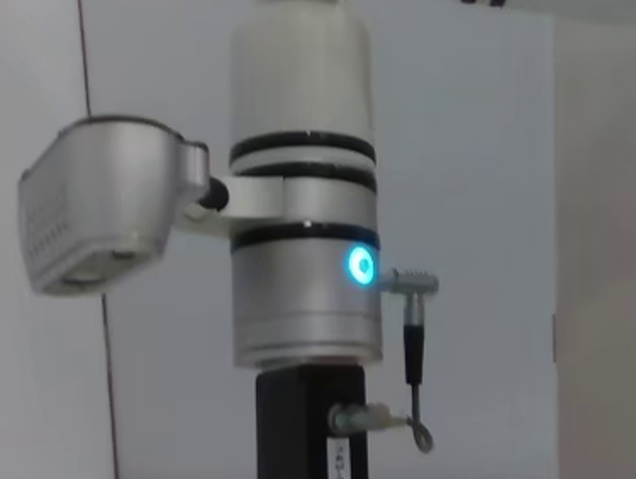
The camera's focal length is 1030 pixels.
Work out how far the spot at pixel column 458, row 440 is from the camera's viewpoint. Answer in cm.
Approximately 89.1 centimeters.
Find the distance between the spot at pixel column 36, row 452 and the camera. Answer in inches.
Approximately 31.9 inches.
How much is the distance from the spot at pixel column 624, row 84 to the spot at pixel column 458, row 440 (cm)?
Approximately 112.8 centimeters.
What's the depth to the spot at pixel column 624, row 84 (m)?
Approximately 1.833 meters.
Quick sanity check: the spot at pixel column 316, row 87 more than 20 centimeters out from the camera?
Yes.
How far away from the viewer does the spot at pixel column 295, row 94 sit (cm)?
Approximately 41.3 centimeters.
